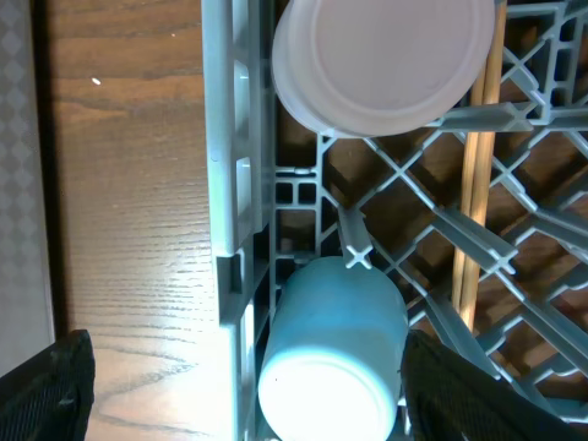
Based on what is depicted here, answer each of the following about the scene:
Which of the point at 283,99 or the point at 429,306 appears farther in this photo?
the point at 429,306

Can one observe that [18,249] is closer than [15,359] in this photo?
Yes

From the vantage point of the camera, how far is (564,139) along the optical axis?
23.4 cm

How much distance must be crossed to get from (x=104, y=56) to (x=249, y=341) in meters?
0.198

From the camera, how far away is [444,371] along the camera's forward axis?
80mm

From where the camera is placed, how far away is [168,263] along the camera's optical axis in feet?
0.890

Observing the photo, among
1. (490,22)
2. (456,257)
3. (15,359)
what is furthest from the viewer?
(15,359)

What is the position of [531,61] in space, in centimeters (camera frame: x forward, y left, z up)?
(21.6, -12.1, 8.2)

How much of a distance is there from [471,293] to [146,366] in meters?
0.229

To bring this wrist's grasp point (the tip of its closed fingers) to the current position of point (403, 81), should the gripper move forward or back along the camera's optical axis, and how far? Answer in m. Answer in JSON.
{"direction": "forward", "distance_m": 0.021}

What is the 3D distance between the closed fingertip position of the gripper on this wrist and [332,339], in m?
0.078

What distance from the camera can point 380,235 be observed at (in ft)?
0.833

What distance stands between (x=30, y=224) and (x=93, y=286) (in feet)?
0.209

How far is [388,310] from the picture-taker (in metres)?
0.198

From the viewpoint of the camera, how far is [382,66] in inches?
4.48

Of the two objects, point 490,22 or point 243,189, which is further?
point 243,189

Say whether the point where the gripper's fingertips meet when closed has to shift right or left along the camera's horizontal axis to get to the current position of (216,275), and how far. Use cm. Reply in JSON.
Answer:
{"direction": "left", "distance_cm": 2.2}

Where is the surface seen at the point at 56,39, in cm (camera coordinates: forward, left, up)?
(24.1, 15.4, 11.8)

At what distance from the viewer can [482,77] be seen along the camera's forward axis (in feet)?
0.662

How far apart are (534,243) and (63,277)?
1.036 feet

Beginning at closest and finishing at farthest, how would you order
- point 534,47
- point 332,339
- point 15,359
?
point 332,339 → point 534,47 → point 15,359

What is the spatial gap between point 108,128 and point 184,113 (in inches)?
2.13

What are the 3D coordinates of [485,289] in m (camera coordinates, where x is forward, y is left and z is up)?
(0.257, -0.117, -0.042)

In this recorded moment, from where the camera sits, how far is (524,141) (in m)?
0.224

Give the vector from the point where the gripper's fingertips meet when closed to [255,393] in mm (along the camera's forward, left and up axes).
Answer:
(100, 9, -51)

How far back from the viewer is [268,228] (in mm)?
240

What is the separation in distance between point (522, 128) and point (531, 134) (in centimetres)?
9.0
